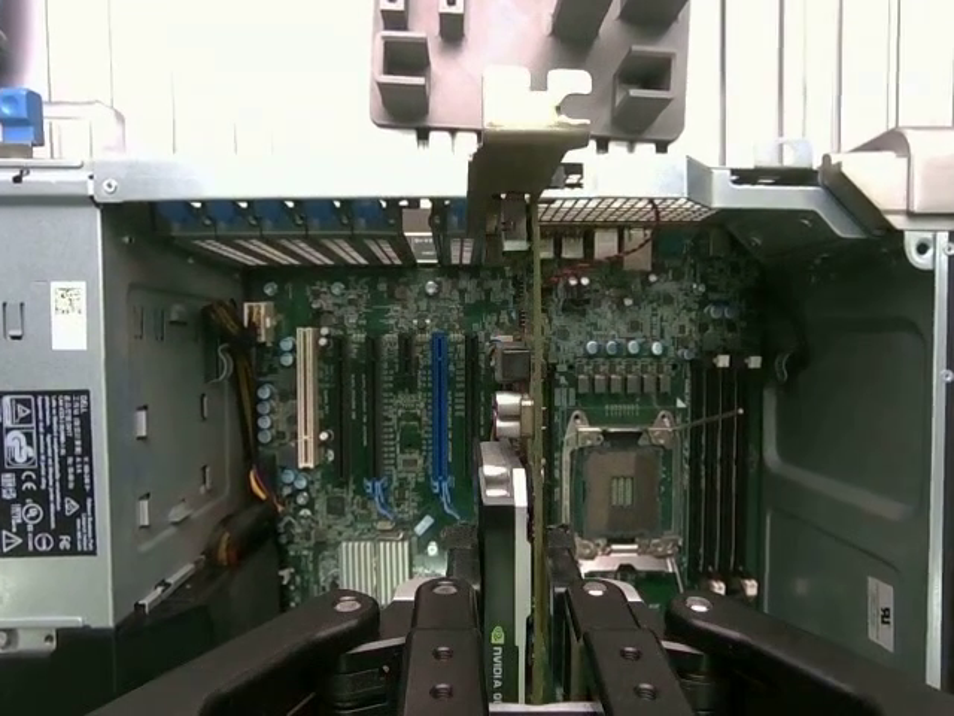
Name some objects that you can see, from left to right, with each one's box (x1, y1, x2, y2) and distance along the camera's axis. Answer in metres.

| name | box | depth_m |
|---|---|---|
| blue plastic part | [157, 201, 198, 227] | 0.245 |
| blue plastic part | [204, 201, 238, 225] | 0.245 |
| green motherboard | [250, 230, 759, 606] | 0.364 |
| blue plastic part | [252, 200, 294, 228] | 0.250 |
| blue plastic part | [304, 200, 347, 230] | 0.248 |
| blue plastic part | [352, 200, 388, 230] | 0.249 |
| blue plastic part | [364, 477, 395, 522] | 0.355 |
| blue plastic part | [431, 333, 461, 521] | 0.356 |
| blue plastic part | [446, 200, 467, 234] | 0.251 |

